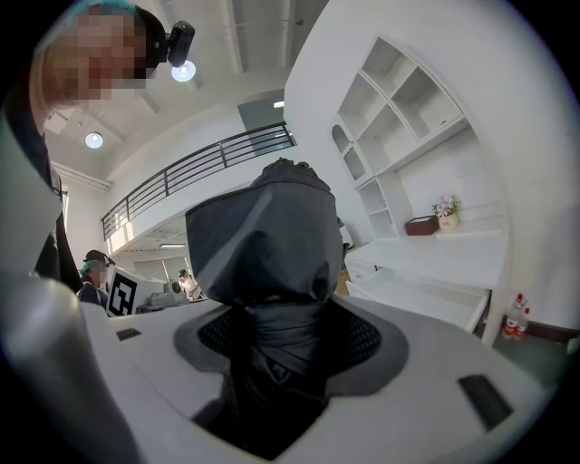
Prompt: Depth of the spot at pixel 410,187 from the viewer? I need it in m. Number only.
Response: 0.83

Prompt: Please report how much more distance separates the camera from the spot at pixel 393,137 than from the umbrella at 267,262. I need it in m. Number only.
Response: 0.70

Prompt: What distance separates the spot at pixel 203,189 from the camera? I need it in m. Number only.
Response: 2.37

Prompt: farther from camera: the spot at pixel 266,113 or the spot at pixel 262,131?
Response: spot at pixel 266,113

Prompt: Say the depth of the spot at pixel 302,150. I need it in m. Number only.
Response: 2.62

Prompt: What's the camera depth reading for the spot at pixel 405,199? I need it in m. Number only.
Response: 0.90

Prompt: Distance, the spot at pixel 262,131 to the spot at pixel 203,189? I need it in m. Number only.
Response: 1.89

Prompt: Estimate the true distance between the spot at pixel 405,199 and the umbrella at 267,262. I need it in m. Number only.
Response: 1.26

